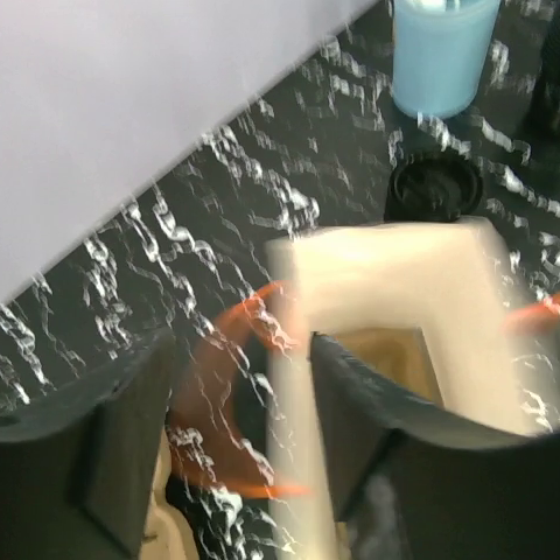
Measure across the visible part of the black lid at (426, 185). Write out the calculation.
Actual size: about 9.0 cm
Edge pixels: (388, 185), (483, 187)
Size in the image = sqrt((483 - 388)^2 + (187 - 185)^2) = 95 px
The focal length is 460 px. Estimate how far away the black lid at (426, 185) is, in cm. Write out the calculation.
Distance from the camera = focal length * actual size / size in the image = 460 * 9.0 / 95 = 43.6 cm
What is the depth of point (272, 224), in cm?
59.2
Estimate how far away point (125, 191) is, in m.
0.652
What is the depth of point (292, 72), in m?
0.672
